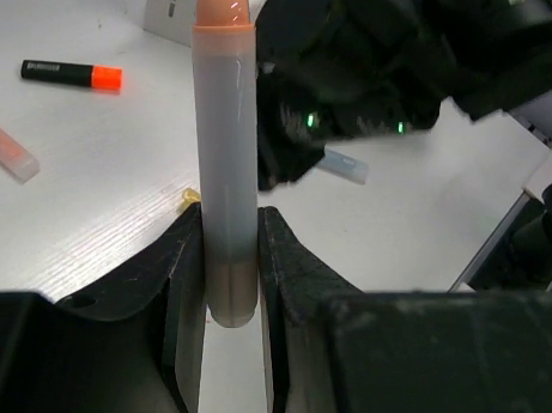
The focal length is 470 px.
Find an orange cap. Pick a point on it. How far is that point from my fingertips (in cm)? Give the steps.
Where the fingertips would meet: pixel (234, 213), depth ≈ 14.9 cm
Orange cap: pixel (107, 78), depth ≈ 51.5 cm
Ahead = object depth - fingertip depth = 51.5 - 14.9 = 36.6 cm
Right of the fingertips ≈ -15.4 cm
Down from the fingertips ≈ -10.9 cm
Distance = √(ahead² + right² + down²) = √(36.6² + (-15.4)² + (-10.9)²) = 41.2 cm
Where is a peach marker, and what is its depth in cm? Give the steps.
Location: (223, 29)
Edge pixels: (196, 114), (255, 112)
Size in the image = √((255 - 196)² + (114 - 112)²) = 59 px
Actual size ≈ 1.3 cm
Distance from the camera = focal length × actual size / size in the image = 470 × 1.3 / 59 = 10.4 cm
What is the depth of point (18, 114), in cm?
47.2
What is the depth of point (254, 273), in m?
0.089
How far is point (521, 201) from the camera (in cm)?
62.2
